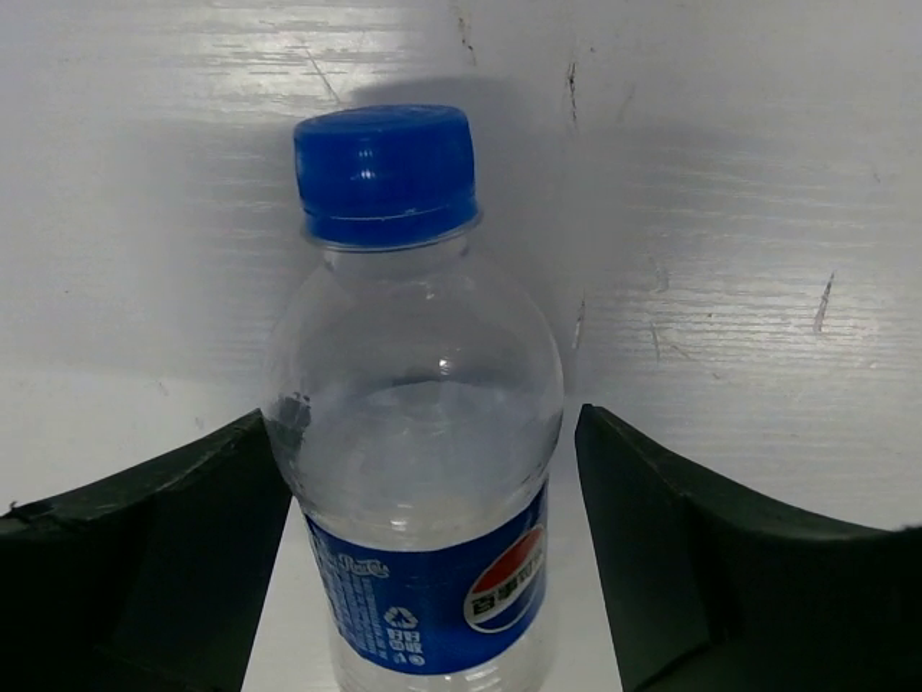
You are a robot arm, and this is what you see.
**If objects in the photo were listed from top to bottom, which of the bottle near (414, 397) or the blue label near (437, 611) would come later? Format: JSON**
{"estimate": "the blue label"}

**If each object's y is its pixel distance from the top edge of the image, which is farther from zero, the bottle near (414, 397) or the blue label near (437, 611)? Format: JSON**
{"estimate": "the blue label"}

